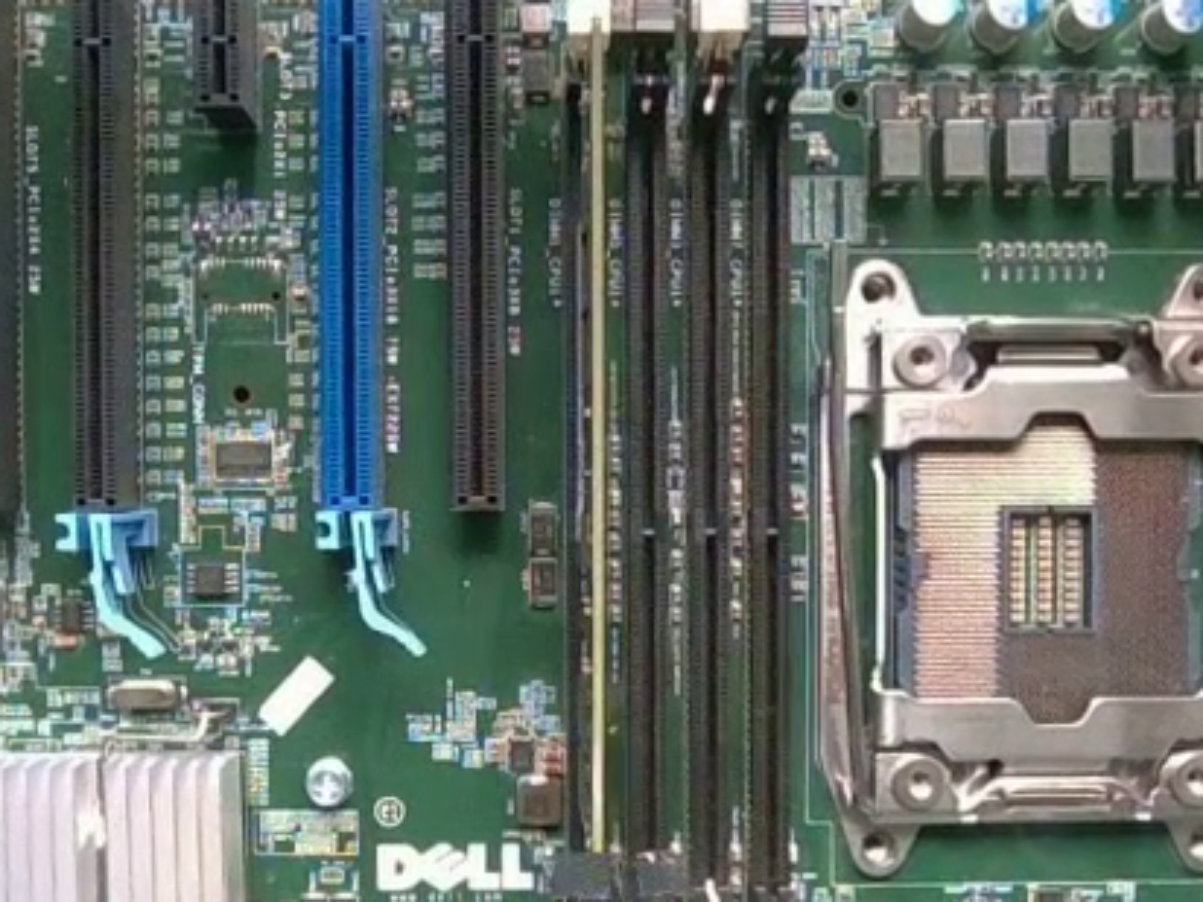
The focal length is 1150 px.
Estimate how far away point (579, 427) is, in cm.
19.1
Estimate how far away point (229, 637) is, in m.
0.19
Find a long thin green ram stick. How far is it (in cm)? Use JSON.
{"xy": [594, 439], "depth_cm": 18.8}
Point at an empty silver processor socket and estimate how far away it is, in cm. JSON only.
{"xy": [1046, 567], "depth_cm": 19.2}
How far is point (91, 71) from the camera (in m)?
0.19
